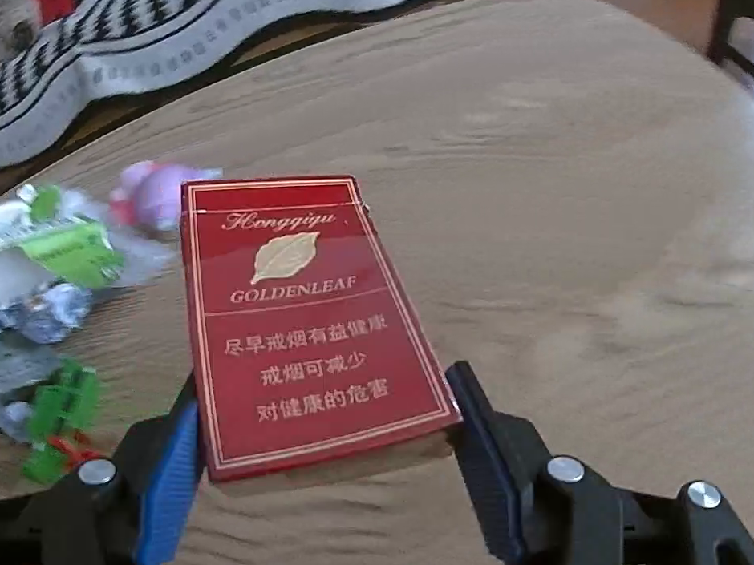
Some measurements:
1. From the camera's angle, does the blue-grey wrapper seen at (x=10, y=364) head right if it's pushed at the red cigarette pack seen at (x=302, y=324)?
Yes
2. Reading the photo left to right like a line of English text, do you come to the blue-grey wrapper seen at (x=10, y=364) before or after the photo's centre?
Before
